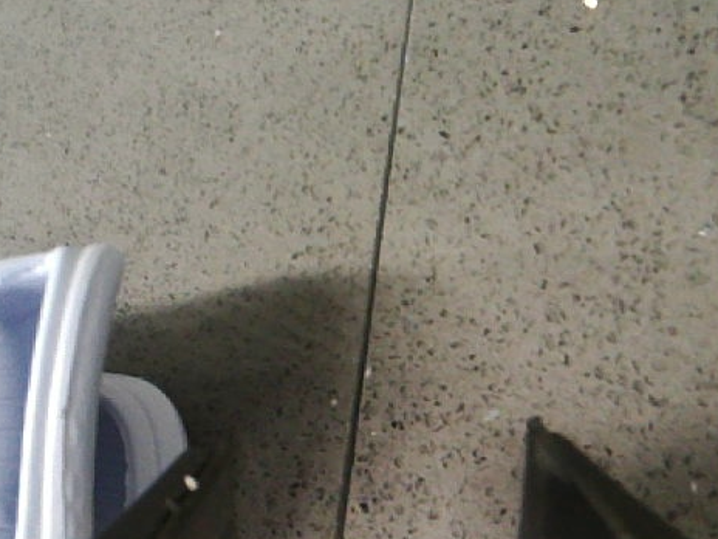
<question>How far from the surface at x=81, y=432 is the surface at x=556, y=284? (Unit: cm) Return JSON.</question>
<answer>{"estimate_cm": 12.6}</answer>
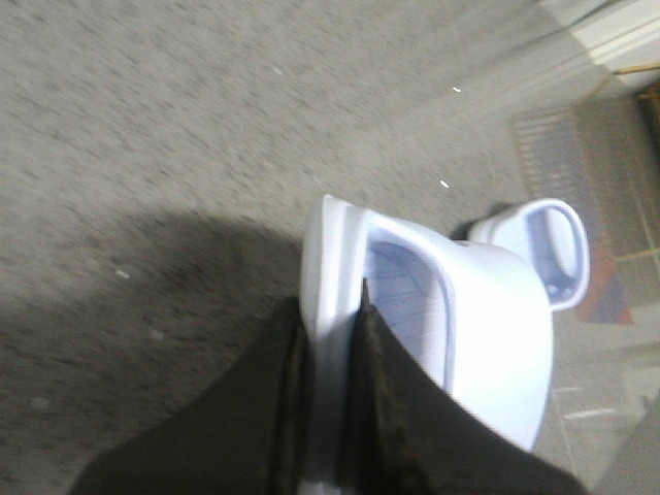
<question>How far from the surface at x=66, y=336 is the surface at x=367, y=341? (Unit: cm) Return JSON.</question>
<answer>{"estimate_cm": 12.4}</answer>
